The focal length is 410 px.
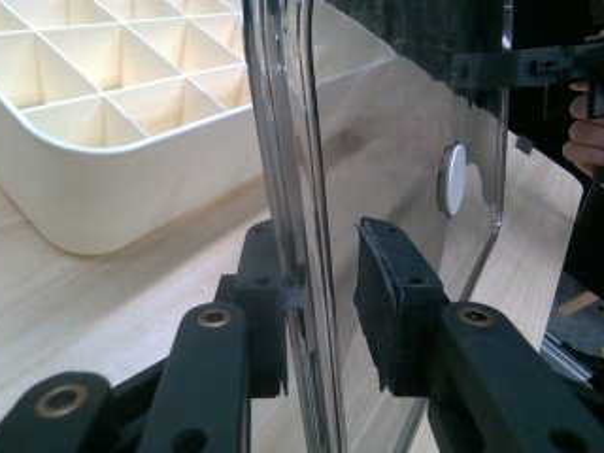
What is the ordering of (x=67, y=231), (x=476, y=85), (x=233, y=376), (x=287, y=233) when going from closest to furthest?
1. (x=233, y=376)
2. (x=287, y=233)
3. (x=67, y=231)
4. (x=476, y=85)

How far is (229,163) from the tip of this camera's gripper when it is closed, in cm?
13.4

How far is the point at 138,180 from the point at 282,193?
117 mm

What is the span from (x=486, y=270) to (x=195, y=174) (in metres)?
0.240

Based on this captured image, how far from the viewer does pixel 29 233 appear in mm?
197

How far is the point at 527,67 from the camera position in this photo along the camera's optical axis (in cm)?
28.9

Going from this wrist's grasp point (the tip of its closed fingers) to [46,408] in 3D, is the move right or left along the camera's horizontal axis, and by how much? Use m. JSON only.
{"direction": "left", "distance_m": 0.039}

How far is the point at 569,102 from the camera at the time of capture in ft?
1.086

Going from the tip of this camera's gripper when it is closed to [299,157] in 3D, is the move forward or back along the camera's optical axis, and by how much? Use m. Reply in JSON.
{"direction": "back", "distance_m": 0.036}

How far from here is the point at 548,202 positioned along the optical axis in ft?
1.496

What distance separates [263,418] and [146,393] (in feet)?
0.442

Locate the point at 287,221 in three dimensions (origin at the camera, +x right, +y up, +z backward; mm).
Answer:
(-3, 1, -80)

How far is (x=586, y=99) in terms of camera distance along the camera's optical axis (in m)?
0.321

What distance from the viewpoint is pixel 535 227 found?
1.336 feet

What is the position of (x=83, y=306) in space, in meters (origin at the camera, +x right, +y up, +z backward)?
(-0.102, -0.037, -0.186)

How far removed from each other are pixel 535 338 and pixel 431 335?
0.269m

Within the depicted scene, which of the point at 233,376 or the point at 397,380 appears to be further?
the point at 397,380

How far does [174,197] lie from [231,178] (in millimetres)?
48

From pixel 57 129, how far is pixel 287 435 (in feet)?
0.609

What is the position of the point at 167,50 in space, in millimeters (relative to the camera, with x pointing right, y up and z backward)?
(-102, 134, -305)

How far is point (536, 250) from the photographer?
0.379 m

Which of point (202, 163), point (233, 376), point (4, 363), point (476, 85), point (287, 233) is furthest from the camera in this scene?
point (476, 85)

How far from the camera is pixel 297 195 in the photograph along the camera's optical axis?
7.9 cm

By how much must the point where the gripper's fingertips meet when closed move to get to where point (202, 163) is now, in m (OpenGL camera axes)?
(-0.055, 0.040, -0.093)

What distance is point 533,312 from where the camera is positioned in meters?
0.318

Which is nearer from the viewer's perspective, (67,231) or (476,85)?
(67,231)

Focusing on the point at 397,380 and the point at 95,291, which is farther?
the point at 95,291
